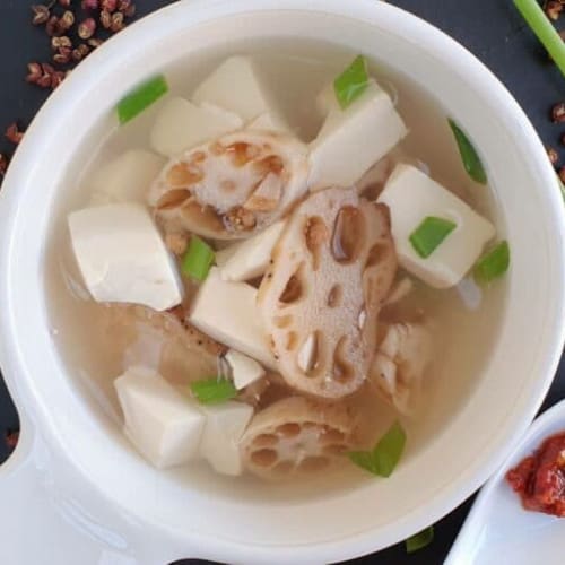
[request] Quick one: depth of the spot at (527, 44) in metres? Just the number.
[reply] 0.594
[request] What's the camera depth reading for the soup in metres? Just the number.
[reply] 0.523
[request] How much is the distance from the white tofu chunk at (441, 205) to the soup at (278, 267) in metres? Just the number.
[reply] 0.053
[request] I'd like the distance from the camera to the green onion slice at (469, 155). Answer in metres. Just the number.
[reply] 0.536
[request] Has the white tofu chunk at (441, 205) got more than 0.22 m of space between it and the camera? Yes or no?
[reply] Yes
